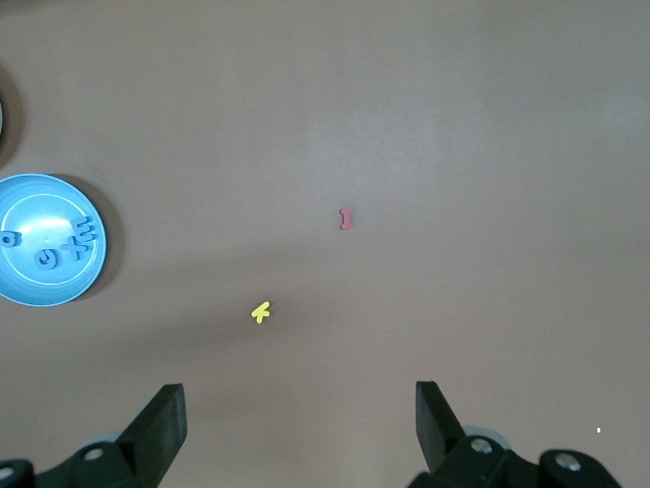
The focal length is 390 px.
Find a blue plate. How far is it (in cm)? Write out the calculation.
Position in the image: (53, 236)
Endpoints: (53, 177), (53, 305)
Apparent size = 305 − 177 = 128 px
True size ≈ 19.3 cm
Depth = focal length × true size ÷ apparent size = 390 × 19.3 ÷ 128 = 58.8 cm
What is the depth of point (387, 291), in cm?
63.4
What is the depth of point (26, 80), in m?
0.57
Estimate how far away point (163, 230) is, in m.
0.61
